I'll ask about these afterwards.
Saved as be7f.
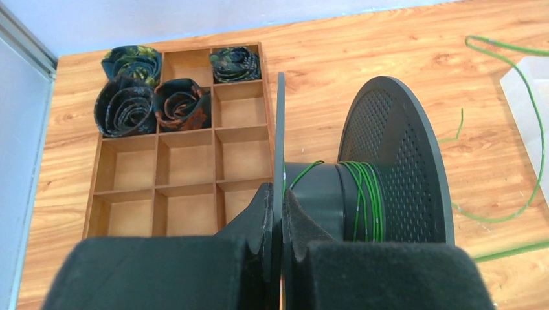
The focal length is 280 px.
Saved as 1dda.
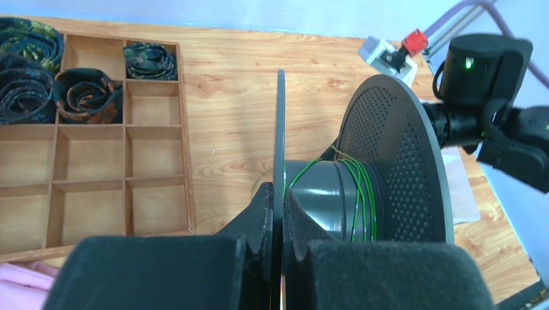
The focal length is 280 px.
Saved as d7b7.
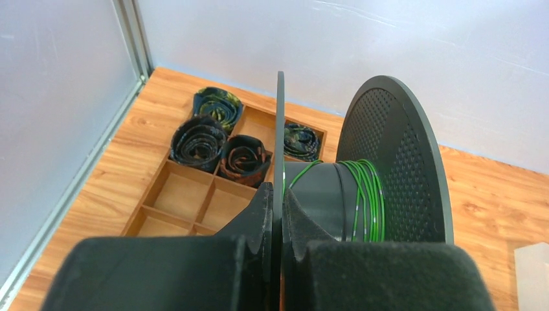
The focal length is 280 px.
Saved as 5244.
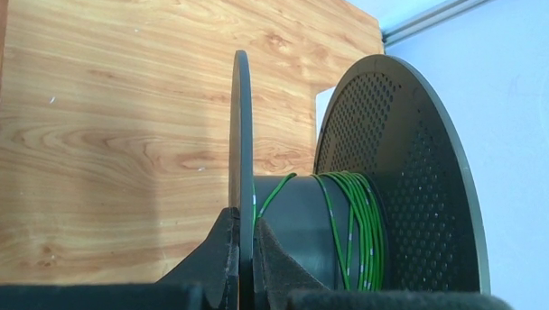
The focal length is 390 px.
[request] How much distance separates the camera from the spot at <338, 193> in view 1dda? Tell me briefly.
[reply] The spot at <338, 193> in view 1dda sits about 0.166 m away.
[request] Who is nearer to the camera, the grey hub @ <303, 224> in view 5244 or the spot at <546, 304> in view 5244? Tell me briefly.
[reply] Pretty sure it's the grey hub @ <303, 224> in view 5244.
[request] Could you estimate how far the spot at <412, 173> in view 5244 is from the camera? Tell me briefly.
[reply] I'd say 0.164 m.
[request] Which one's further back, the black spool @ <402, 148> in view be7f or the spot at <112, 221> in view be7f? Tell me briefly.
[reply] The spot at <112, 221> in view be7f, it's more distant.
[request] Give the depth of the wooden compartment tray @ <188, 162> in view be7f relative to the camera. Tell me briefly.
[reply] I'd estimate 0.448 m.
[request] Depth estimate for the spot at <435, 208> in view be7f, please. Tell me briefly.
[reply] Looks like 0.112 m.
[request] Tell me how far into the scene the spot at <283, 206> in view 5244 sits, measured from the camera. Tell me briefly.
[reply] It's 0.168 m away.
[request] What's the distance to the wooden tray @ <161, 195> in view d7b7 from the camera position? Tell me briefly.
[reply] 0.476 m.
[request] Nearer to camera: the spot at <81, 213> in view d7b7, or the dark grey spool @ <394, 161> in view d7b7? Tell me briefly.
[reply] Closer: the dark grey spool @ <394, 161> in view d7b7
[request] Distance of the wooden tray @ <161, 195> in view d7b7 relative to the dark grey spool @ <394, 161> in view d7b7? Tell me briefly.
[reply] I'd say 0.421 m.
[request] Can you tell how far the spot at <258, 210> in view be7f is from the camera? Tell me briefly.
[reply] The camera is 0.105 m from the spot at <258, 210> in view be7f.
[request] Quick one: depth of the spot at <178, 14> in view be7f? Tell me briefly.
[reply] Maybe 0.525 m.
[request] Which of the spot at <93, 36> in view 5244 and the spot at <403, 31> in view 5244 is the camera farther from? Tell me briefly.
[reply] I'd go with the spot at <403, 31> in view 5244.
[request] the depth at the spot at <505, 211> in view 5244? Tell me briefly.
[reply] Close to 0.768 m.
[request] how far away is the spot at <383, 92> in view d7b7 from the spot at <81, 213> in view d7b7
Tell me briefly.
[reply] roughly 0.484 m
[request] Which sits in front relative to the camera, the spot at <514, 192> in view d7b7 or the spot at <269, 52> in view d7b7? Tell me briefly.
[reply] It's the spot at <269, 52> in view d7b7.
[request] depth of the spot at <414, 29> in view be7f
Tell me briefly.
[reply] That's 0.576 m.
